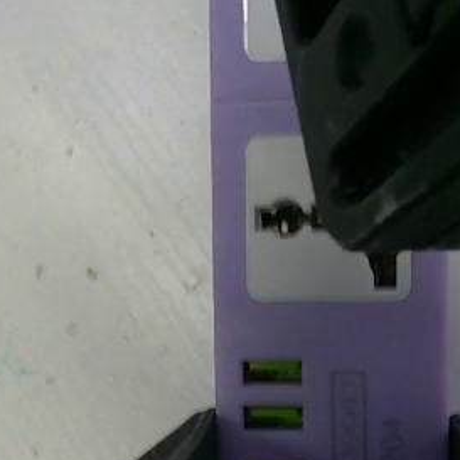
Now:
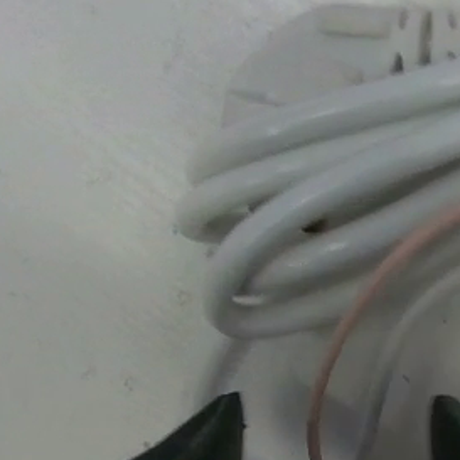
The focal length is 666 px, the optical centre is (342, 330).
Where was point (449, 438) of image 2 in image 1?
on the gripper
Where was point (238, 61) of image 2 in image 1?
out of view
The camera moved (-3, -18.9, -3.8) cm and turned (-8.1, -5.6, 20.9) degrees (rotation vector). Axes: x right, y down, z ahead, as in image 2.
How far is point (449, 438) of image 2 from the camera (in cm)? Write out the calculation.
Same point in image 1: it moves with the camera, so can't triangulate
Depth by eye ≈ 12.1 cm
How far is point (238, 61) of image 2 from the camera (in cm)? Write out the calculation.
Same point in image 1: out of view, so can't triangulate
Depth by eye ≈ 15.0 cm
